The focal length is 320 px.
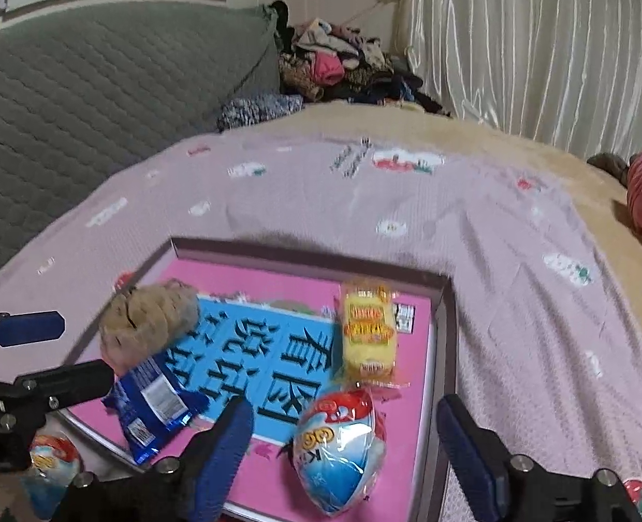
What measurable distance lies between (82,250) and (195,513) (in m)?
0.48

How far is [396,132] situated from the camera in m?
0.86

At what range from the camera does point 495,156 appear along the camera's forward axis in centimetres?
75.1

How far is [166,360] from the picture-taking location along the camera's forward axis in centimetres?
23.6

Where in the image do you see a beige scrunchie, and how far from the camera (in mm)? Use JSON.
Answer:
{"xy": [148, 320], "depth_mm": 228}

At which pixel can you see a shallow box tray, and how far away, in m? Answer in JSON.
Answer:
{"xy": [446, 369], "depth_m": 0.207}

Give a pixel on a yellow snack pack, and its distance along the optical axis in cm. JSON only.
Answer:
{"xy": [368, 340], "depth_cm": 21.7}

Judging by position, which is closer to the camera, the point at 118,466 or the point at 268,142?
the point at 118,466

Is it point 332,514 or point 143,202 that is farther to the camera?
point 143,202

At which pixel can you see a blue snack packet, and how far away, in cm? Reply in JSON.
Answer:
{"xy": [156, 408], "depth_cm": 17.6}

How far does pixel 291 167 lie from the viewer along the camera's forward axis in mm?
562

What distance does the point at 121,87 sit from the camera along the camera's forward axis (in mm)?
672

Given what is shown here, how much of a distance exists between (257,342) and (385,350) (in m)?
0.11

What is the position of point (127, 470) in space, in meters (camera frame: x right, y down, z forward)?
(-0.146, 0.141, 0.160)

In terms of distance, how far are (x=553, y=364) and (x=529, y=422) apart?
70 millimetres

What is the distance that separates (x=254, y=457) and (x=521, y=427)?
18.8 centimetres

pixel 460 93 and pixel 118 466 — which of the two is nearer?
pixel 118 466

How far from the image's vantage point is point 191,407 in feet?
0.62

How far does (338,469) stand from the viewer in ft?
0.41

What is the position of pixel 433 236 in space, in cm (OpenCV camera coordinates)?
(13.0, -3.1, 35.7)

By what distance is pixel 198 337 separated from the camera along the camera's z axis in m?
0.26

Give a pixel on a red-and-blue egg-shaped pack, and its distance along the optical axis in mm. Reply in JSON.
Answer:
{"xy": [343, 452], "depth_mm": 130}
